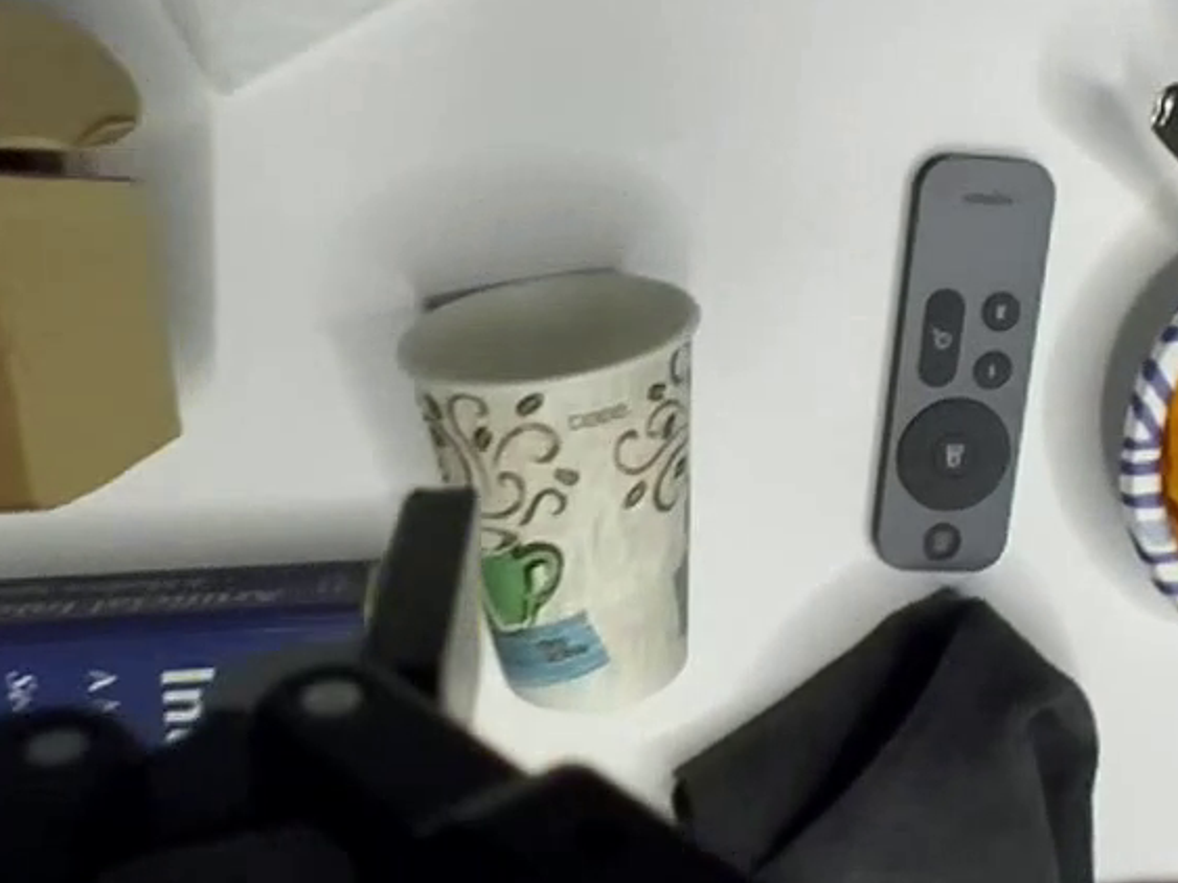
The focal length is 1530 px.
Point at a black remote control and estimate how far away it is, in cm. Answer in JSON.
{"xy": [965, 363], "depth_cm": 50.5}
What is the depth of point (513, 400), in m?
0.41
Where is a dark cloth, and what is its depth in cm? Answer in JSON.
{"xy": [917, 764], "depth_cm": 49.5}
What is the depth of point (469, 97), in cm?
47.1
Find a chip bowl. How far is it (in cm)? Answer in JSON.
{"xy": [1135, 448], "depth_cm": 48.9}
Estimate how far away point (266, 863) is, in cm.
11.2
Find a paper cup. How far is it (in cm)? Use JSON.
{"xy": [572, 513], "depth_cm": 42.8}
